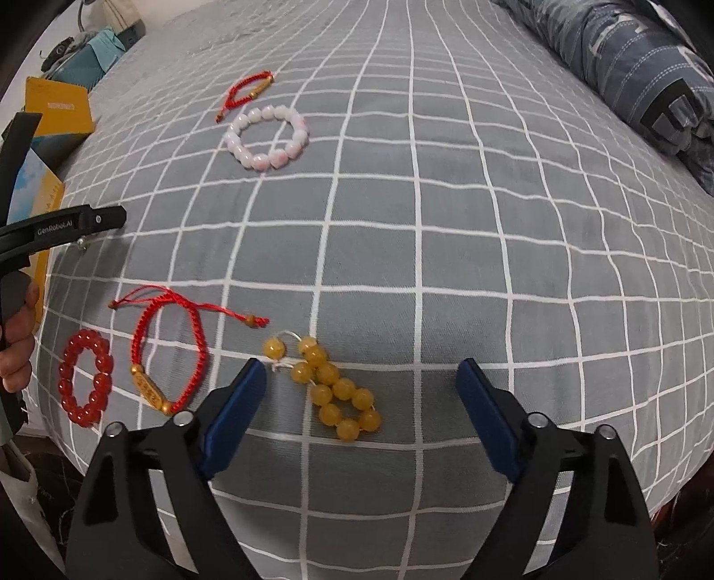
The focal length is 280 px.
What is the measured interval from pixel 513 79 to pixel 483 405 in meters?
0.354

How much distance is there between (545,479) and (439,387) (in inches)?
2.79

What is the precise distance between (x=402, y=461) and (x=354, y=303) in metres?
0.076

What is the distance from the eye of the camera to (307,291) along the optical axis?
13.3 centimetres

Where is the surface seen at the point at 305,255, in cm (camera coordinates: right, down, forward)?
(-3.0, -1.8, 13.9)

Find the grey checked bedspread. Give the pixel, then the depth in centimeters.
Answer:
(446,249), 13.9 centimeters

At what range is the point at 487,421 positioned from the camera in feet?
0.262

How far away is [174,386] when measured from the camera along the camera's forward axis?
0.112 metres

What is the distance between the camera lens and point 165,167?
0.169 meters

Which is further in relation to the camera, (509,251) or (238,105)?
(238,105)

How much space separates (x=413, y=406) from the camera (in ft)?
0.367

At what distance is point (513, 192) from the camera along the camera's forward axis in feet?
0.499

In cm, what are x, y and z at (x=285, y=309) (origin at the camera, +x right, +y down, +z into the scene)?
(-3.9, 0.9, 13.0)

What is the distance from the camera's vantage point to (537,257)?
0.137 metres

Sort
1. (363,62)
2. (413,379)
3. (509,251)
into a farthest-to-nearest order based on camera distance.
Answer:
1. (363,62)
2. (509,251)
3. (413,379)

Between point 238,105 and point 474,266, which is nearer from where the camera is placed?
point 474,266

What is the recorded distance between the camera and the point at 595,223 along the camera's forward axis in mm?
143

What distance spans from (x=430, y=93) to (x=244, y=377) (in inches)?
9.97
